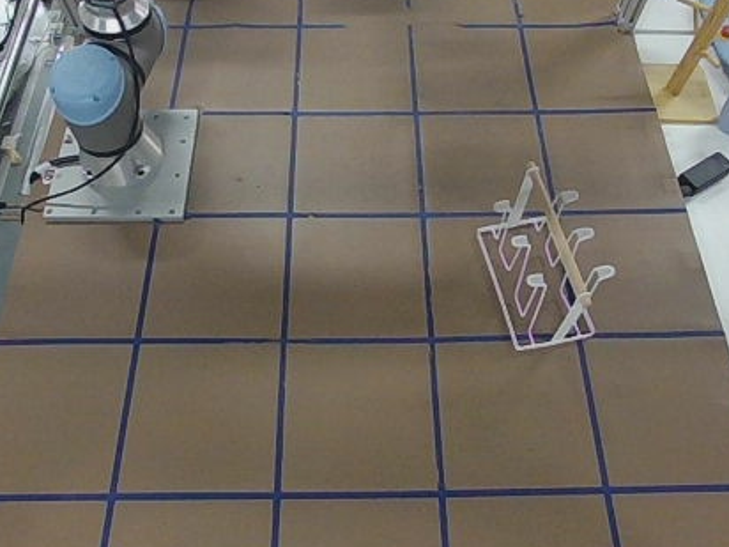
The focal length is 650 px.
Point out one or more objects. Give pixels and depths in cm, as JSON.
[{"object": "wooden mug tree stand", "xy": [682, 89], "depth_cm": 139.5}, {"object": "black power adapter", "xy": [690, 179], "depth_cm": 128.2}, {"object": "white wire cup rack", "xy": [531, 254], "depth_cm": 114.0}]
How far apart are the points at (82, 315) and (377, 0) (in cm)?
91.4
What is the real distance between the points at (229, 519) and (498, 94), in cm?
92.4
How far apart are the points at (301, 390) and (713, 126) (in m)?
1.019
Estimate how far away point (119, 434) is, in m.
0.989
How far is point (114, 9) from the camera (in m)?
1.041
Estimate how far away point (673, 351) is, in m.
1.051
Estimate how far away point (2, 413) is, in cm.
100.5
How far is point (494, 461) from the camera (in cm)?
96.5
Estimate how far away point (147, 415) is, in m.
1.005
